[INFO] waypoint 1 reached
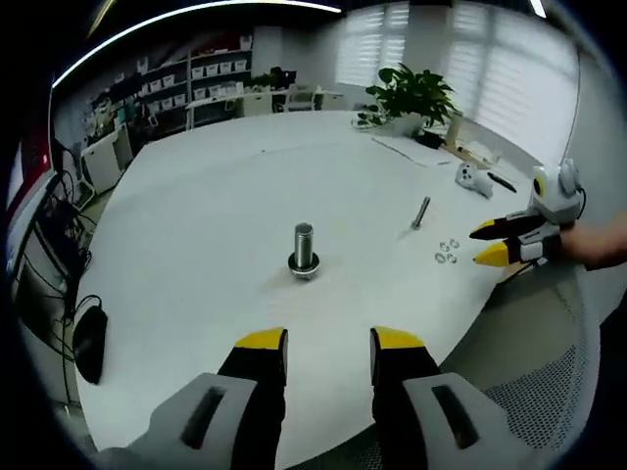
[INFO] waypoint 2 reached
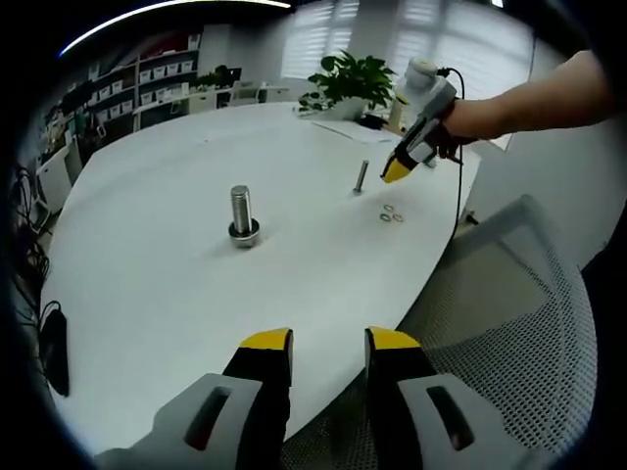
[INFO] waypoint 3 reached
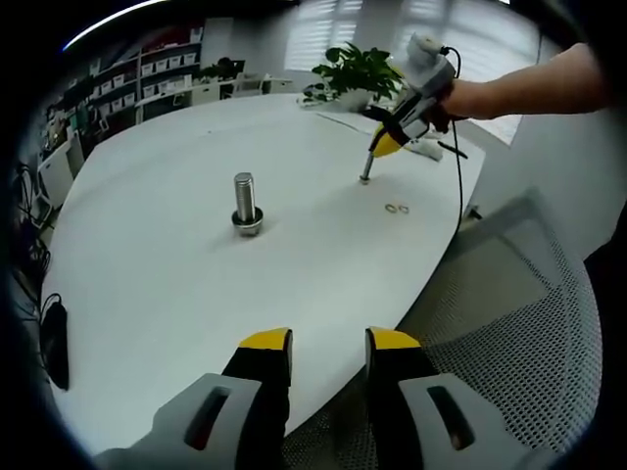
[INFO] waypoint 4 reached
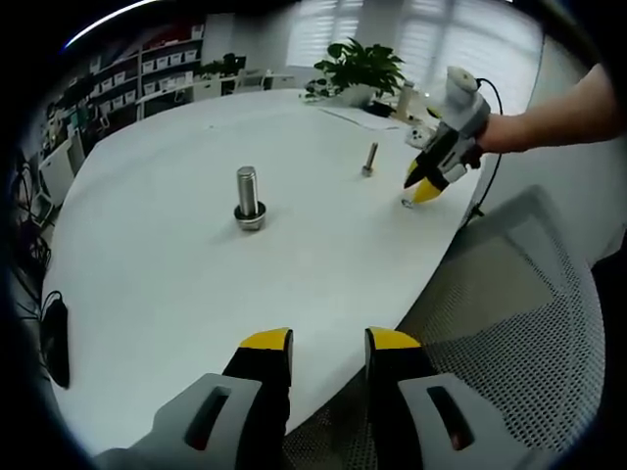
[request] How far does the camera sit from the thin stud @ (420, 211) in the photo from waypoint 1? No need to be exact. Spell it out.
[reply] thirty-one centimetres
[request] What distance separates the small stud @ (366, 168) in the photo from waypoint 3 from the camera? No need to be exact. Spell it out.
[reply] thirty-three centimetres
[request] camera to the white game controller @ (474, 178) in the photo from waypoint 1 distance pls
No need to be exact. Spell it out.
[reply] forty-eight centimetres
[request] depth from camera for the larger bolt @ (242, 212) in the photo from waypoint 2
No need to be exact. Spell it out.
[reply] twenty centimetres
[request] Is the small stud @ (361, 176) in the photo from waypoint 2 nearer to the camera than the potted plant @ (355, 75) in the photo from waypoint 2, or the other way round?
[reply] the small stud
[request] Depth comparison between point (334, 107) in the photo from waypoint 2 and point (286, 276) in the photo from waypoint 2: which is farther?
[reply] point (334, 107) in the photo from waypoint 2
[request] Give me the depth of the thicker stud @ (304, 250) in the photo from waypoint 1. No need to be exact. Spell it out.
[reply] twenty-one centimetres
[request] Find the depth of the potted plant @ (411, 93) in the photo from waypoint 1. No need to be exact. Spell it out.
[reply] seventy centimetres
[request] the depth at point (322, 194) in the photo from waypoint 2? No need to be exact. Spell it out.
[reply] thirty-three centimetres
